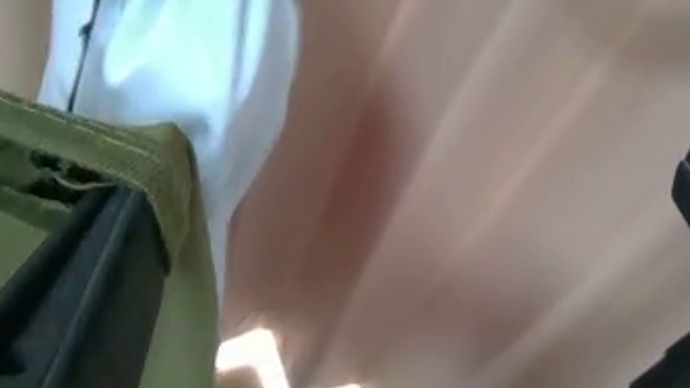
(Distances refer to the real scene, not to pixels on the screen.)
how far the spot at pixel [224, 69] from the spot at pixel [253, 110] roughly 2.2 cm
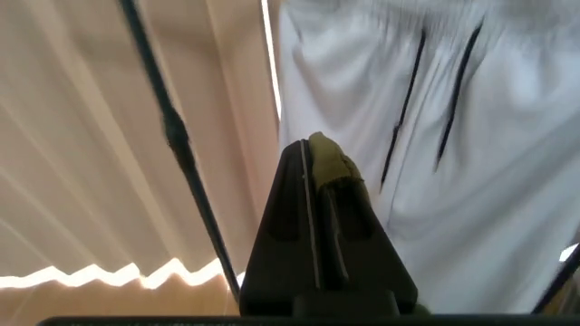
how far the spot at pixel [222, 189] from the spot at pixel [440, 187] roughly 64.6 cm
